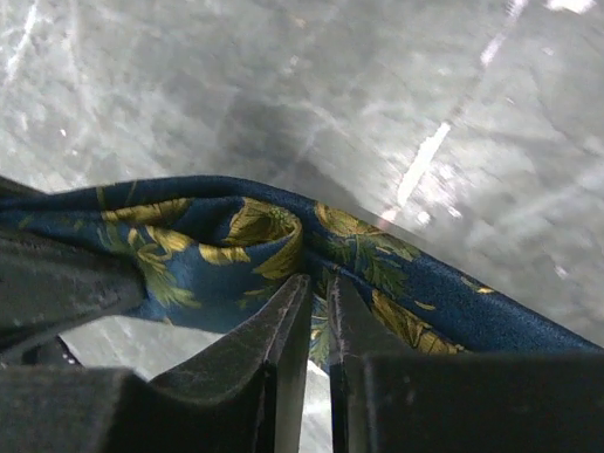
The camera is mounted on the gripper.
The surface at (256, 169) lies at a distance from the surface at (433, 297) of about 2.8 inches.
A string stretched from the surface at (445, 205) to the surface at (294, 314) would measure 2.0 inches.
The camera sees the surface at (262, 29) at a depth of 6.0 inches.
Measured from the camera, the surface at (382, 153) is 5.4 inches away.
The camera is separated from the surface at (294, 314) by 4.3 inches.
